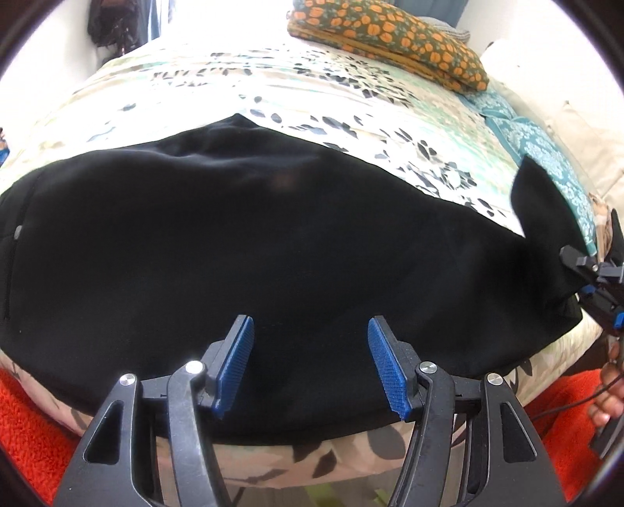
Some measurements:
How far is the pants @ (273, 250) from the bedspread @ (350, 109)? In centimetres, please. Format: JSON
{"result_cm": 32.5}
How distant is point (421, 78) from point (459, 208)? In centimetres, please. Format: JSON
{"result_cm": 92.5}
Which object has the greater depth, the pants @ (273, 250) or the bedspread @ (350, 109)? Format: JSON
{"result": "bedspread"}
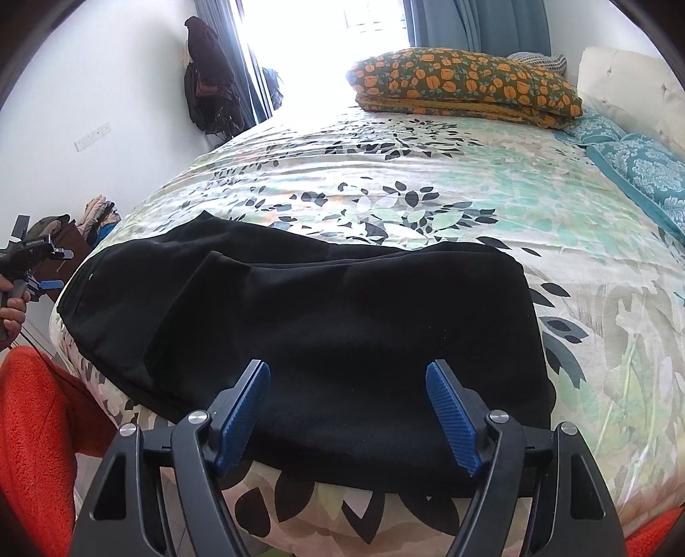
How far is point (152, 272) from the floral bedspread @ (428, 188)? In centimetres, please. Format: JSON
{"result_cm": 39.5}
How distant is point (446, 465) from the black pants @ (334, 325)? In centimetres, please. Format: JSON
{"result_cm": 11.4}
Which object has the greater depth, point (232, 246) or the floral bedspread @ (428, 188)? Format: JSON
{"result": "floral bedspread @ (428, 188)"}
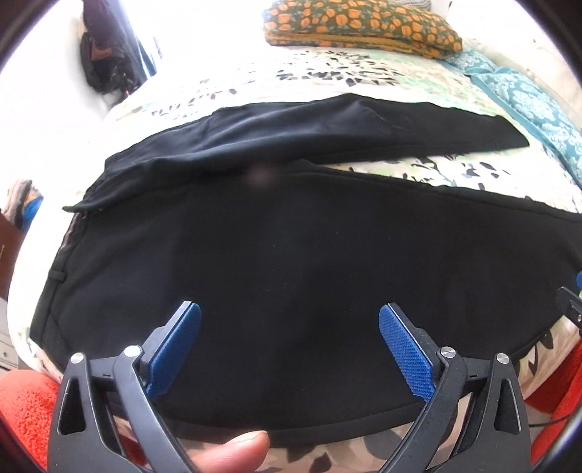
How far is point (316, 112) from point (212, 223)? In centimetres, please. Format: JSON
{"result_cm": 21.9}
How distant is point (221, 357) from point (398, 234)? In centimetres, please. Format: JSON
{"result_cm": 14.4}
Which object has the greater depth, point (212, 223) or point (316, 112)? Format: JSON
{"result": "point (316, 112)"}
